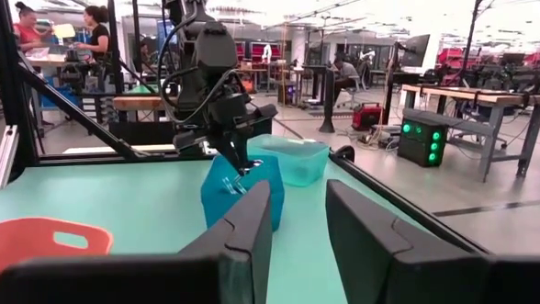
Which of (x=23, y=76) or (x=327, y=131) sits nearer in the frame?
(x=23, y=76)

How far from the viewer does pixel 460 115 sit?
3.645m

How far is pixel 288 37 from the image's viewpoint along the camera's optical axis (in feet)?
17.140

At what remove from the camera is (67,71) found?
3097mm

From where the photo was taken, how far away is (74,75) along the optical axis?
10.146 feet

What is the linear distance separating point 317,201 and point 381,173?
309.1 centimetres

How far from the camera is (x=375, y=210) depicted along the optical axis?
78mm

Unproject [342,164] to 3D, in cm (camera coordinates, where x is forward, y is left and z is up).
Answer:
(75.3, -18.2, -3.2)

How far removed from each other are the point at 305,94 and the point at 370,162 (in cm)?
210.5

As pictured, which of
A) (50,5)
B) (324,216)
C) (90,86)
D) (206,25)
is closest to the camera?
(206,25)

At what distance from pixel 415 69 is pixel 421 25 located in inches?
42.10

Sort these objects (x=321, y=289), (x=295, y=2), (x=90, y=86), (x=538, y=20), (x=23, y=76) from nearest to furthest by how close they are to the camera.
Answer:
(x=321, y=289)
(x=23, y=76)
(x=90, y=86)
(x=538, y=20)
(x=295, y=2)

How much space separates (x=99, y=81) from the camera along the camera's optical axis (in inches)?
121.38

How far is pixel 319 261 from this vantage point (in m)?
0.383

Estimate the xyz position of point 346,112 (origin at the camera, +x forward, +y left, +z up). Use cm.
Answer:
(557.0, -143.8, 74.2)

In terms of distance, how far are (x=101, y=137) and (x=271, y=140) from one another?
0.407 meters

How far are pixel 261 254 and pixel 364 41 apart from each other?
5.721m

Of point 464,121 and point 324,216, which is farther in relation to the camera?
point 464,121

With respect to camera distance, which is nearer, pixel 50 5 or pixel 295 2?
pixel 50 5

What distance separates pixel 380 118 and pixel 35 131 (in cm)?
494.1

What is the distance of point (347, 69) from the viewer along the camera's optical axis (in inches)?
185.01

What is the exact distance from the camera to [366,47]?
516.1 centimetres

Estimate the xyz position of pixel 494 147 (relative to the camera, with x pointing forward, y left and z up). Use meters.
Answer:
(3.241, -2.461, 0.051)
